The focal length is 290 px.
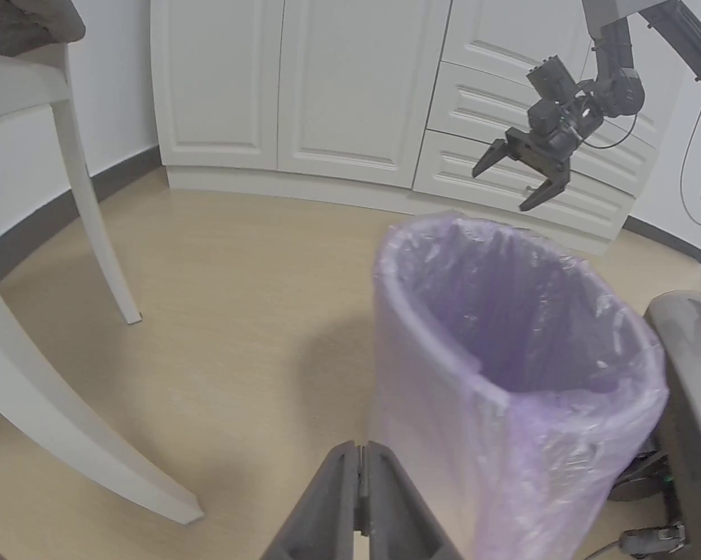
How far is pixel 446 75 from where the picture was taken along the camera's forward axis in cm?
62.9

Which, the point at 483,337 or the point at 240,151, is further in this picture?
the point at 240,151

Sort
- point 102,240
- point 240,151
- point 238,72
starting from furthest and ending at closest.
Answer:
point 240,151, point 238,72, point 102,240

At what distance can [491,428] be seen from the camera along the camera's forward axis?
116 mm

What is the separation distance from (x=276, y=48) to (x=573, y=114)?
2.239 feet

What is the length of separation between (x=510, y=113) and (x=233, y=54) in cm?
74.2

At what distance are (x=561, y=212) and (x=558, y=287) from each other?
74.2 cm

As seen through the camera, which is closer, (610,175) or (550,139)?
(550,139)

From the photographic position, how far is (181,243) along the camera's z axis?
62.4 centimetres

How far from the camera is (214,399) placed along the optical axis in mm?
342

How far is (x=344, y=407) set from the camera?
1.180ft

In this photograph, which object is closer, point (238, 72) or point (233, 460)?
point (233, 460)

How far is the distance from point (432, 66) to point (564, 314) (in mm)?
681

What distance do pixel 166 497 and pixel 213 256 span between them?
0.501 metres

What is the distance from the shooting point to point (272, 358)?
0.408 metres

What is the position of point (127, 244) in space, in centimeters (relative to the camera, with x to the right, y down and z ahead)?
(-53.9, -9.3, 60.1)

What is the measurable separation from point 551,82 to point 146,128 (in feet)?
4.146

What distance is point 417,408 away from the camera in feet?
0.503

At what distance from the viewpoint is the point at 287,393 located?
367mm

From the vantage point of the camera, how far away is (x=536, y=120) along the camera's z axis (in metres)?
0.305

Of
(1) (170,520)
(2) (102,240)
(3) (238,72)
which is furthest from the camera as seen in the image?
(3) (238,72)

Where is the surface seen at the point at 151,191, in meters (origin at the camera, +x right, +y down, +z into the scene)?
(-0.674, -0.309, 0.858)

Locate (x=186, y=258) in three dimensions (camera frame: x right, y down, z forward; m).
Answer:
(-0.354, -0.048, 0.579)
